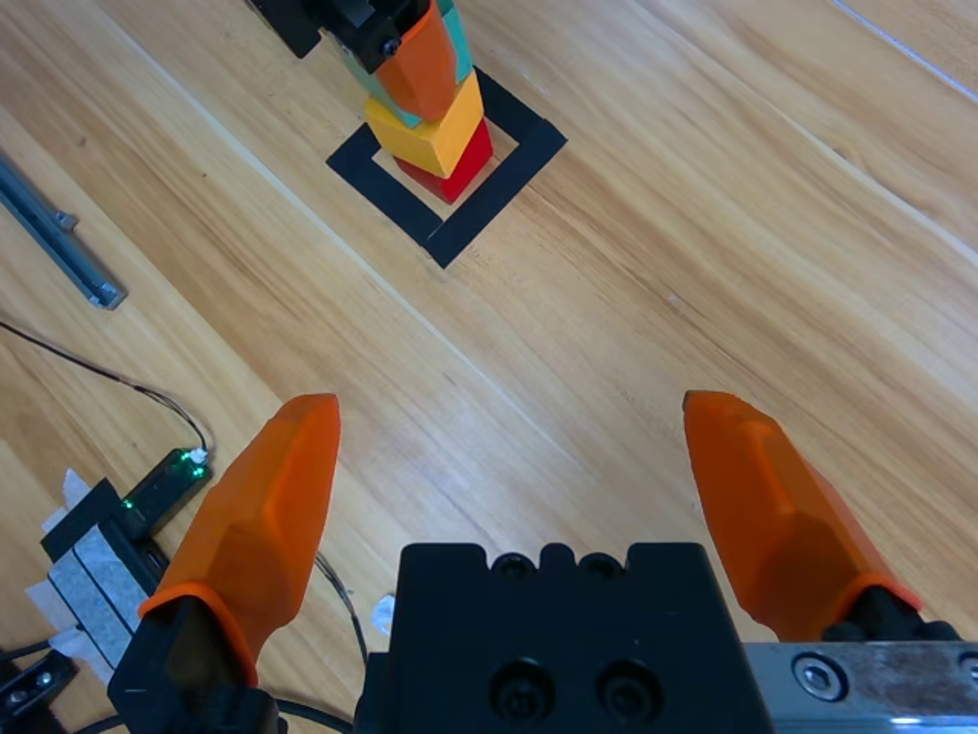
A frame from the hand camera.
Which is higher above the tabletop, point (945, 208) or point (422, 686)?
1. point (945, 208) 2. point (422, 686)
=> 2.
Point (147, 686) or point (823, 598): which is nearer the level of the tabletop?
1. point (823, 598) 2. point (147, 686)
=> 1.
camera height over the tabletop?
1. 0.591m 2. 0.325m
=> 2.
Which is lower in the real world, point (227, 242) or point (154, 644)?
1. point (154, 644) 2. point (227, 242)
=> 2.
